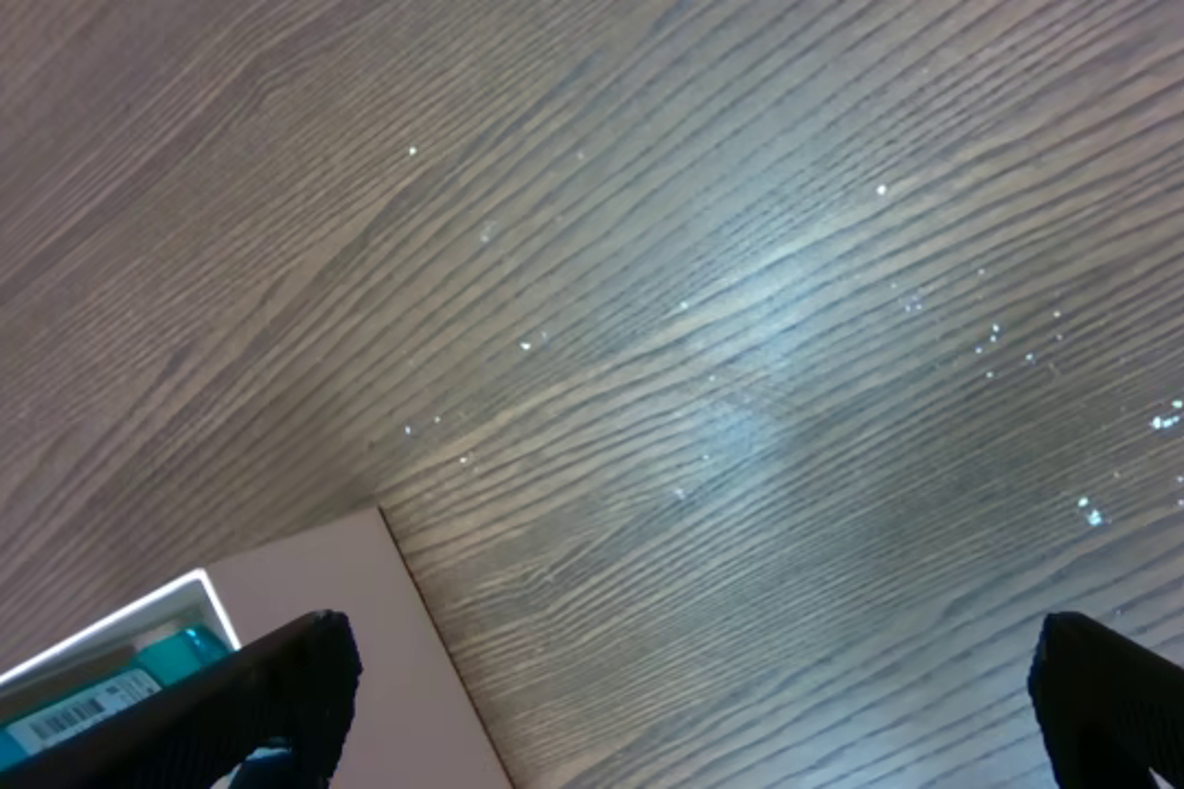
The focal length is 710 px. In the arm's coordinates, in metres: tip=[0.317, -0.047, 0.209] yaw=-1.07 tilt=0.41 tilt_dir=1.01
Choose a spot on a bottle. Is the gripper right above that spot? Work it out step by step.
Bottle: pixel (187, 649)
Spot straight below the gripper: (791, 435)
Offset right in the picture: about -0.308 m
Offset up in the picture: about -0.122 m
Picture right, in the arm's axes = (cos(yaw), sin(yaw)) = (cos(-1.07), sin(-1.07)) = (0.480, -0.877)
Picture up, in the arm's axes = (-sin(yaw), cos(yaw)) = (0.877, 0.480)
Move = offset right * picture right + offset up * picture up = -0.308 * (0.480, -0.877) + (-0.122) * (0.877, 0.480) = (-0.255, 0.212) m
Target = tip + move = (0.317, -0.047) + (-0.255, 0.212) = (0.062, 0.165) m
Length of the move = sqrt((-0.255)^2 + 0.212^2) = 0.332 m
Lined up (within 0.02 m)? 0.332 >= 0.02, so no
